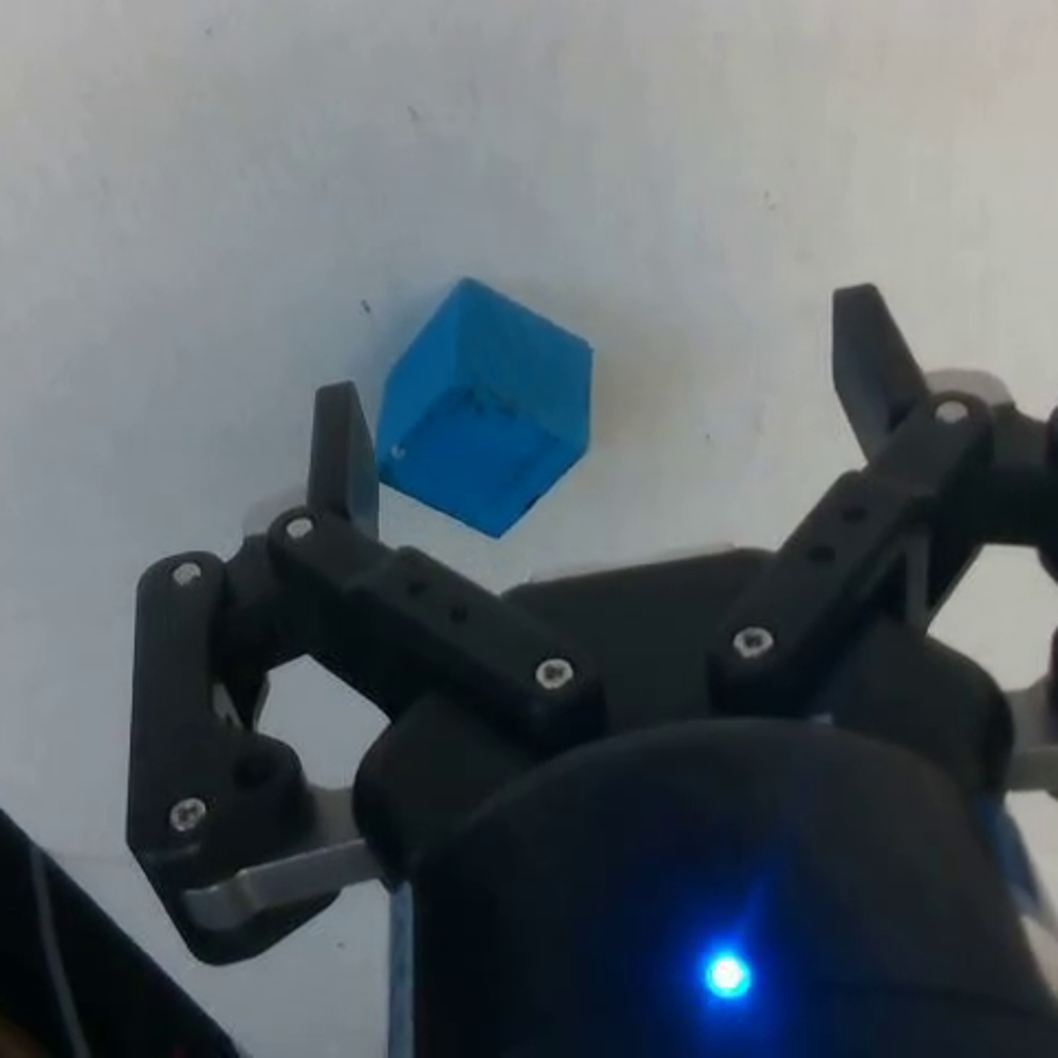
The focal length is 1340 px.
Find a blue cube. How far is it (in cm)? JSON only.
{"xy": [486, 406], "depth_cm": 39.1}
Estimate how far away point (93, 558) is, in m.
0.533
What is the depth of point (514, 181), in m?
0.391
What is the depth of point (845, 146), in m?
0.375
